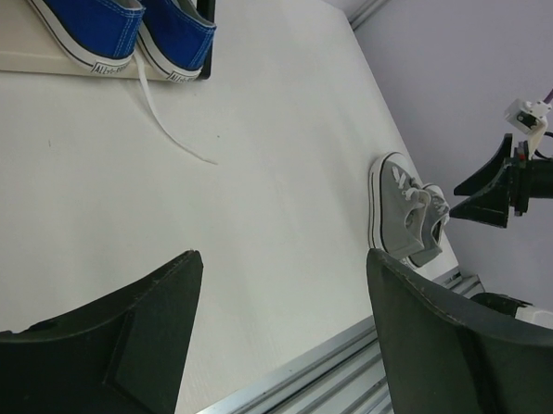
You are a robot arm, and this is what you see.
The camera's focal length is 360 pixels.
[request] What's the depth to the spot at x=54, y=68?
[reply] 35.0 centimeters
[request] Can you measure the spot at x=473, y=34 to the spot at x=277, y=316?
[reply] 77.1 centimeters
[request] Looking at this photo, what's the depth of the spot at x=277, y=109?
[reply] 58.4 centimeters
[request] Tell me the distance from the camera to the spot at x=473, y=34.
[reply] 79.8 centimeters
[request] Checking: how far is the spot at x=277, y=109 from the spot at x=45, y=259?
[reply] 40.0 centimeters
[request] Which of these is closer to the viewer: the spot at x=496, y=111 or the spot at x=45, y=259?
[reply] the spot at x=45, y=259
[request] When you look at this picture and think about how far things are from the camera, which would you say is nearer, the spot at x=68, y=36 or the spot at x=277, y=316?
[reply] the spot at x=68, y=36
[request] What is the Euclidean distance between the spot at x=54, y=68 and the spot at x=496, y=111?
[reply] 81.9 centimeters
